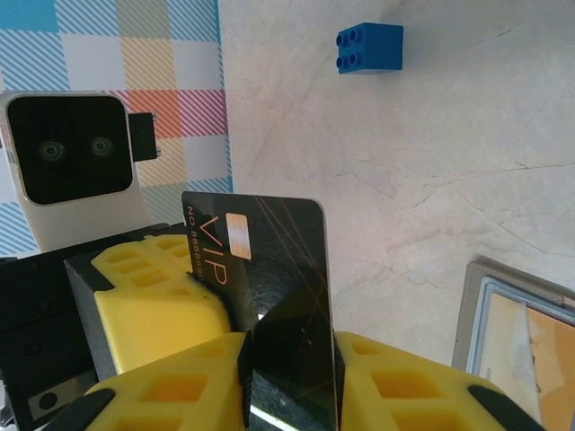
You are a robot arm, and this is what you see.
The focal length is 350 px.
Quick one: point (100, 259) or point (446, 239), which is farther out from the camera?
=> Point (446, 239) is further away.
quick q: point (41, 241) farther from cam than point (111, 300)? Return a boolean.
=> True
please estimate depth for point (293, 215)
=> That's 2.8 inches.
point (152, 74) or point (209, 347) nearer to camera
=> Point (209, 347) is closer to the camera.
